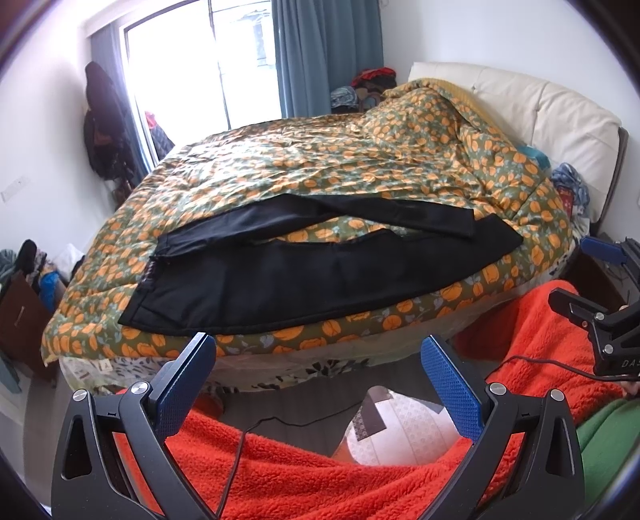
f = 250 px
Q1. What's the z-distance of point 421,83 from the camera? No need to be exact.
A1. 109 cm

Q2. Camera-to-point 387,177 range? No need to be exact.
A2. 79 cm

Q3. Point 225,70 closer than 100 cm to the lens?
A3. no

Q4. does point 121,250 sit further than 40 cm away from the lens
A4. yes

Q5. distance from camera to point 390,329? No need to be exact.
A5. 42 cm

Q6. does point 415,93 sit closer to the lens than point 122,183 does
A6. yes

Q7. how far apart point 122,183 and point 225,70
No need to be exact.
A7. 171 cm

